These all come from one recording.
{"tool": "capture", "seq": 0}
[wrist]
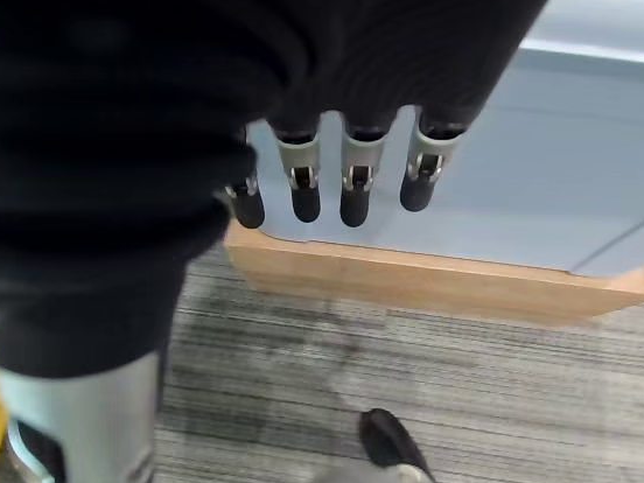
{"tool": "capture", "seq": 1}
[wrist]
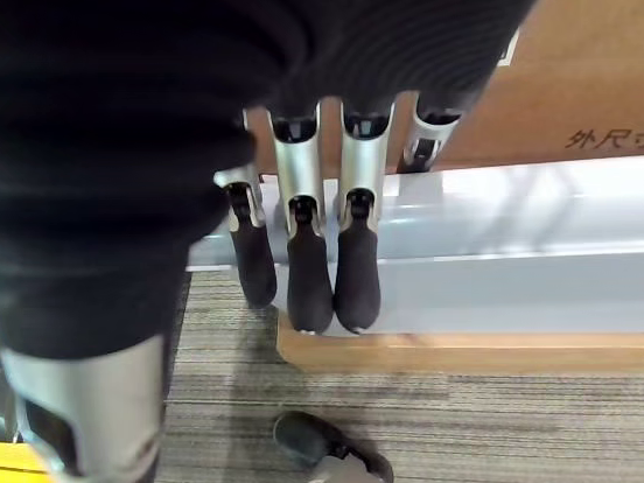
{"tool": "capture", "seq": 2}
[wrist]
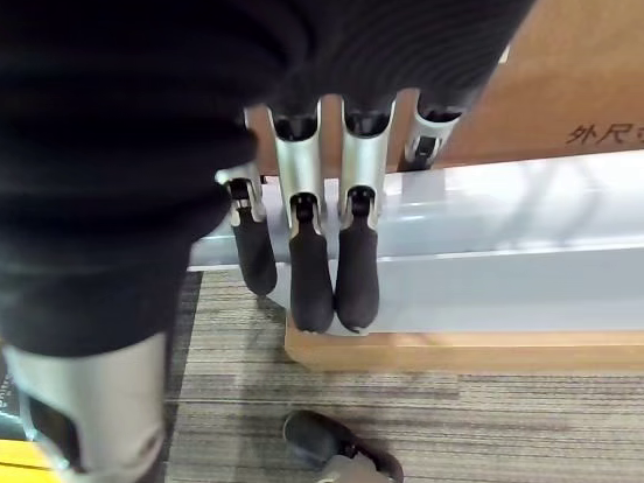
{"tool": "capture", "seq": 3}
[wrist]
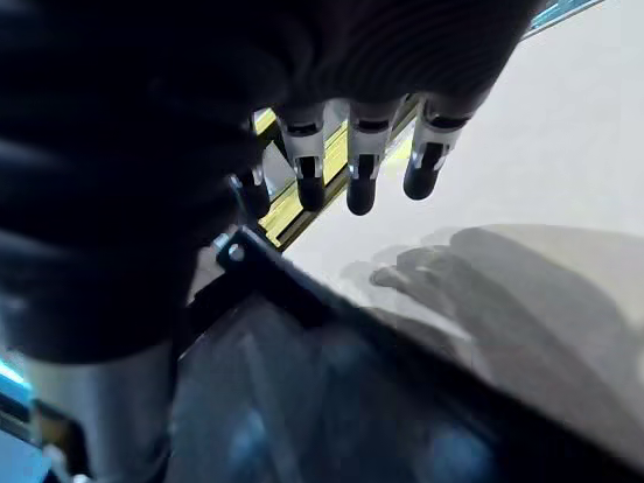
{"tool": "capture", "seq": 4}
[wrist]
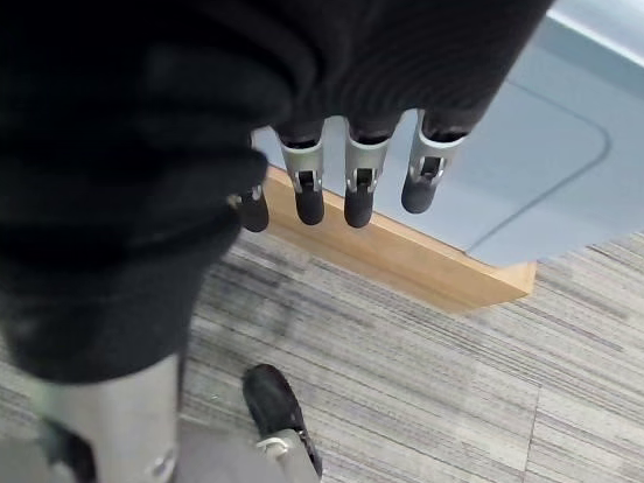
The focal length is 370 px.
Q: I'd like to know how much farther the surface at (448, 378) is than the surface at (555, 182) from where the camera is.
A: The surface at (448, 378) is 27.9 cm farther back.
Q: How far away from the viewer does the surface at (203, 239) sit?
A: Estimated at 6.2 cm.
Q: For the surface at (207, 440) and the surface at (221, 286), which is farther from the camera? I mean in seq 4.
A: The surface at (221, 286).
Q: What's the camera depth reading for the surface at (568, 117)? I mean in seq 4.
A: The surface at (568, 117) sits about 26.0 cm away.
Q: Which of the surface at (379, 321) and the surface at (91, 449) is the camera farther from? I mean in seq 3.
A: It's the surface at (379, 321).
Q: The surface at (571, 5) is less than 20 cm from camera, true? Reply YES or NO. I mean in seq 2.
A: YES
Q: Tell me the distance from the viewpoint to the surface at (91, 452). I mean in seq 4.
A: Estimated at 6.5 cm.
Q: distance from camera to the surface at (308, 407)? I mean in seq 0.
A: Roughly 53.7 cm from the viewpoint.
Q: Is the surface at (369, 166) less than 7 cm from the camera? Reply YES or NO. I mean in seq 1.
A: NO
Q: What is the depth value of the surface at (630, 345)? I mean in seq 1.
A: Maybe 38.9 cm.
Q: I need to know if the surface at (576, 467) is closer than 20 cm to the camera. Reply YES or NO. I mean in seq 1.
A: NO
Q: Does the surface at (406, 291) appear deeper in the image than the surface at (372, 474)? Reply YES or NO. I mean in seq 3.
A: YES
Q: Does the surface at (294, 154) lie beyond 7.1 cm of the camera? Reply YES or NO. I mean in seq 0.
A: YES
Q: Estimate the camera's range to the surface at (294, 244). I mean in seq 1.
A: Roughly 12.6 cm.
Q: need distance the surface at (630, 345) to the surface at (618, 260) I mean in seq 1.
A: 31.2 cm
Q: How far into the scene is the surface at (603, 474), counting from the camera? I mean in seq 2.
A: 49.1 cm from the camera.
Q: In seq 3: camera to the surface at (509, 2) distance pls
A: About 7.2 cm.
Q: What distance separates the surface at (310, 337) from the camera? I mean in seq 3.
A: 17.9 cm from the camera.
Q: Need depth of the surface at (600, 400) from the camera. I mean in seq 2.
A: Somewhere near 53.2 cm.
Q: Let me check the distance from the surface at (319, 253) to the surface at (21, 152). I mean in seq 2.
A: My estimate is 8.6 cm.
